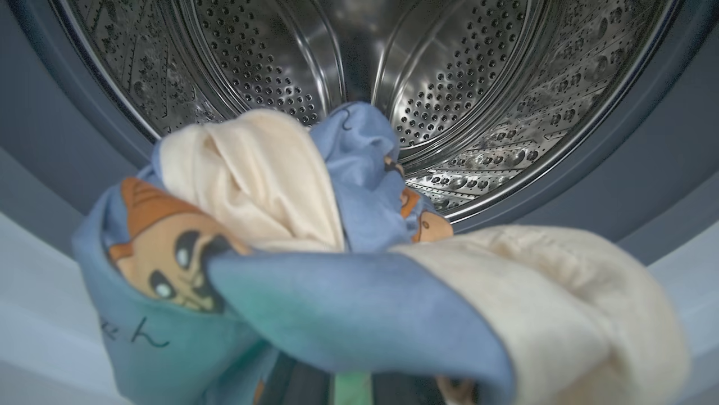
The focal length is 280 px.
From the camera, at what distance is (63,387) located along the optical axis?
0.114 meters

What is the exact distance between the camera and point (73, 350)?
106mm

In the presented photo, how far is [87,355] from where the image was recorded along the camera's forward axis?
10.9cm
